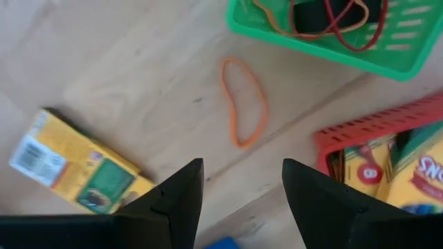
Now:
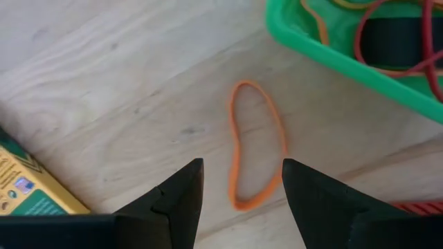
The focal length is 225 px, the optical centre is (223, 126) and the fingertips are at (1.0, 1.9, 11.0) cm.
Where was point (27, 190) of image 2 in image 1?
[99, 159]
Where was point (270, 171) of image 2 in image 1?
[257, 117]
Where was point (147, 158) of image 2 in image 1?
[172, 124]
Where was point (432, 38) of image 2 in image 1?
[331, 9]
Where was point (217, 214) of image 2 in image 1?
[227, 155]
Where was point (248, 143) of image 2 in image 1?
[238, 100]
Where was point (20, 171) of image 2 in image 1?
[91, 147]
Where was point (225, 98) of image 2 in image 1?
[218, 73]
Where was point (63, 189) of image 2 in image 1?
[120, 157]
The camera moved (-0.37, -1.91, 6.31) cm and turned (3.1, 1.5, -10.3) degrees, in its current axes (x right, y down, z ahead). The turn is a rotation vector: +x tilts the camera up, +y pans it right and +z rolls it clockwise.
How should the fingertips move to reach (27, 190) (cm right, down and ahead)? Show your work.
Same point in image 1: (99, 159)
Lens distortion: small
Without the rotation = (99, 159) rotated by (-3.1, -1.5, 10.3) degrees = (85, 148)
Disparity in x = 85 − 27 = 58 px
Pixels from centre = 85 − 223 = -138 px
Depth = (focal length × move right − pixels from centre × move ahead) / disparity = (225 × (-0.37) − (-138) × 6.31) / 58 = (-83.25 − (-870.78)) / 58 = 787.53 / 58 = 13.6 cm
Right of the camera ≈ -12.0 cm
Down from the camera ≈ 3.9 cm
Offset = (right, down, depth) − fingertips = (-12.0, 3.9, 13.6) − (1.0, 1.9, 11.0) = (-13.0, 2.0, 2.6) cm
Would closing now pinch that exact spot? no
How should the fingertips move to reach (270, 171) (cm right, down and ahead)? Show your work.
Same point in image 1: (257, 117)
Lens distortion: small
Without the rotation = (257, 117) rotated by (-3.1, -1.5, 10.3) degrees = (251, 135)
Disparity in y = 135 − 171 = -36 px
Pixels from centre = 135 − 126 = 9 px
Depth = (focal length × move down − pixels from centre × move ahead) / disparity = (225 × (-1.91) − 9 × 6.31) / (-36) = (-429.75 − 56.79) / (-36) = -486.54 / (-36) = 13.5 cm
Right of the camera = (x − centre x) × depth / focal length = (270 − 223) × 13.5 / 225 = 2.8 cm
Down from the camera = (y − centre y) × depth / focal length = (171 − 126) × 13.5 / 225 = 2.7 cm
Offset = (right, down, depth) − fingertips = (2.8, 2.7, 13.5) − (1.0, 1.9, 11.0) = (1.8, 0.8, 2.5) cm
Would closing now pinch that exact spot? no
